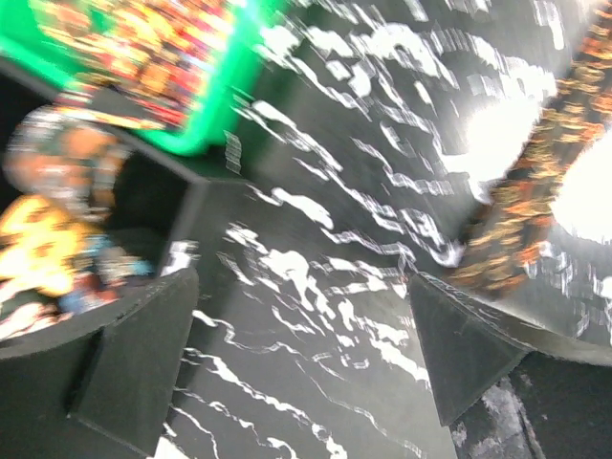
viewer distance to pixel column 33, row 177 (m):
0.280
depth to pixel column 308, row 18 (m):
0.301
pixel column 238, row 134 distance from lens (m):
0.329
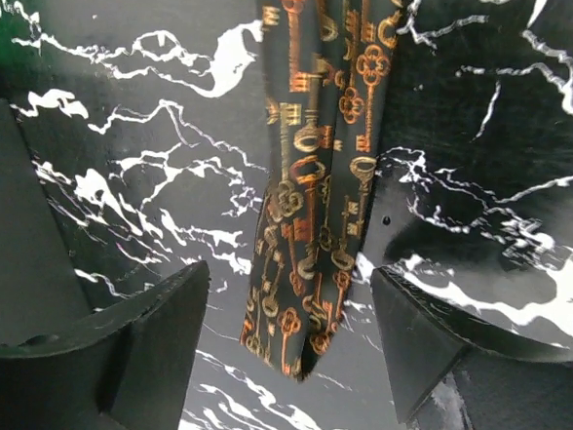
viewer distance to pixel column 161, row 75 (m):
0.169
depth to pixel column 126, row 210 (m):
0.233
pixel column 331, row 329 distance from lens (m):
0.176
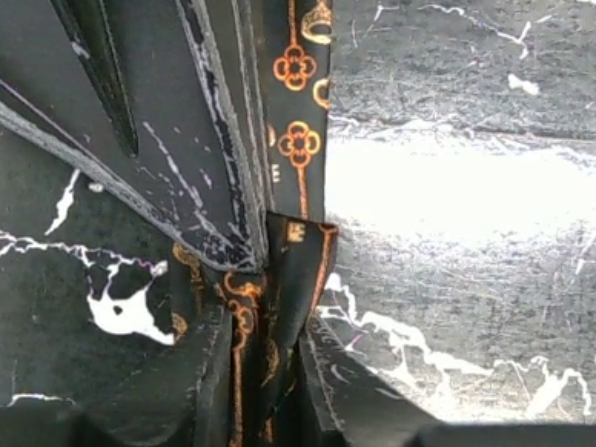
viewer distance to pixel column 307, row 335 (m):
0.118
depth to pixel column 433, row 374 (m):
0.161
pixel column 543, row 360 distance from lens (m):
0.161
